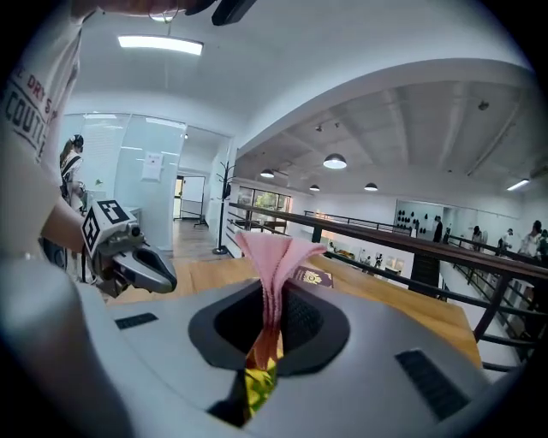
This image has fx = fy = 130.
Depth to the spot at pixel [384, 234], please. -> The camera's distance to the spot at pixel [384, 234] comes out to 23.5 in.
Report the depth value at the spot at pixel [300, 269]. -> The spot at pixel [300, 269] is at a depth of 19.4 in.
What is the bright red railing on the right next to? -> The railing is dark, not red; it's beside the wooden table.
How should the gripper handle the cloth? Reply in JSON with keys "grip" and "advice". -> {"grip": "gentle but firm pinch", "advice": "Lift it slowly and keep it from snagging on the gripper."}
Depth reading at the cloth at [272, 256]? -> The cloth at [272, 256] is at a depth of 3.5 in.
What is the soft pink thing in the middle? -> A piece of cloth
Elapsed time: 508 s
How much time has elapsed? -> 508 s
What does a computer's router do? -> Directs data between networks
